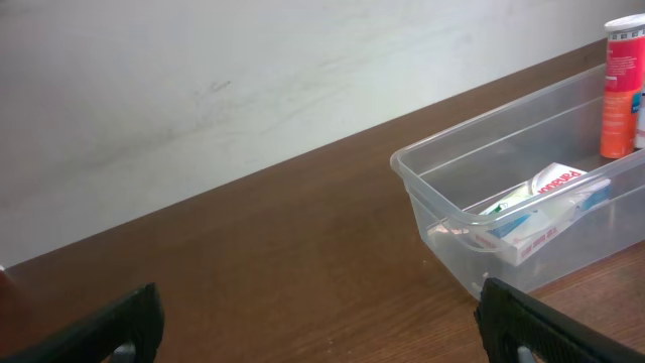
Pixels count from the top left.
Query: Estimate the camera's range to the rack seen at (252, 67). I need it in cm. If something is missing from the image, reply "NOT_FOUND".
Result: NOT_FOUND
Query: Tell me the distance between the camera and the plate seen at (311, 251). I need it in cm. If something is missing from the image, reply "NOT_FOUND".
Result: NOT_FOUND
Query: At which pixel can you see any container, and how far away, in cm? If something is missing from the image, reply "NOT_FOUND".
Result: (423, 165), 32.1 centimetres
